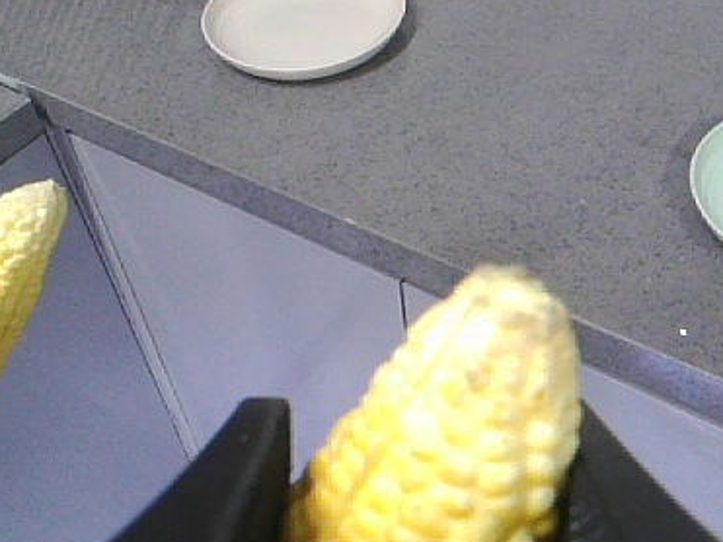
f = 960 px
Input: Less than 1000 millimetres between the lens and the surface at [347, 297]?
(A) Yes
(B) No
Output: (A) Yes
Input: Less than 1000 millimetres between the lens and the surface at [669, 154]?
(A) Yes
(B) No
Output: (A) Yes
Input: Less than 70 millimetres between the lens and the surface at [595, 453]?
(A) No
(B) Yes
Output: (A) No
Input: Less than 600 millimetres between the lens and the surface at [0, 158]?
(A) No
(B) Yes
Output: (A) No
